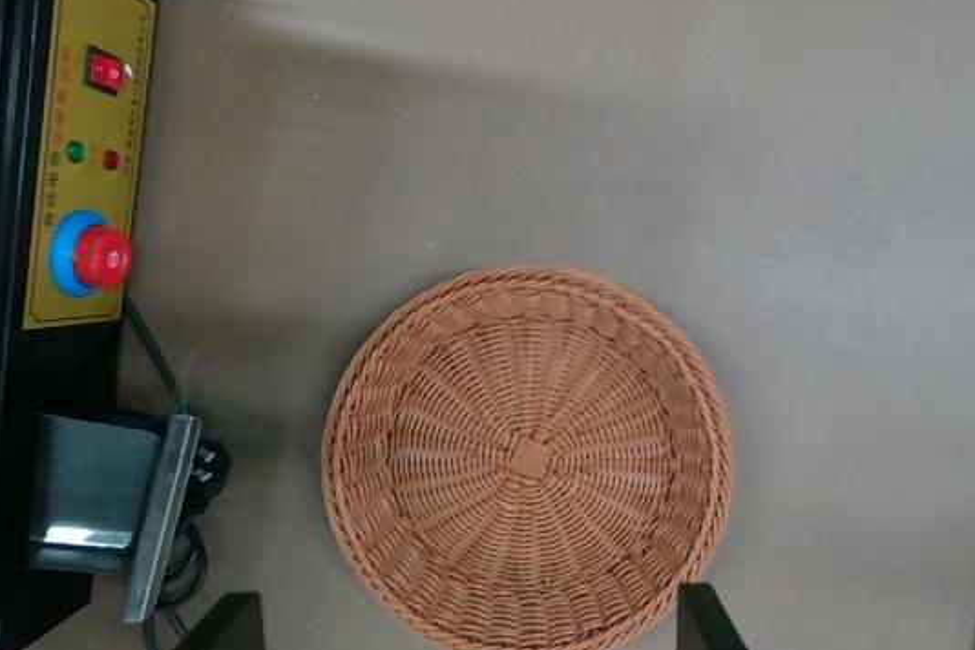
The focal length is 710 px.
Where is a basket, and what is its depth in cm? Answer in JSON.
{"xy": [526, 442], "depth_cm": 54.0}
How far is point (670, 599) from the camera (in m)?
0.517
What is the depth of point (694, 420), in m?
0.514
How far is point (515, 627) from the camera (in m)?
0.534
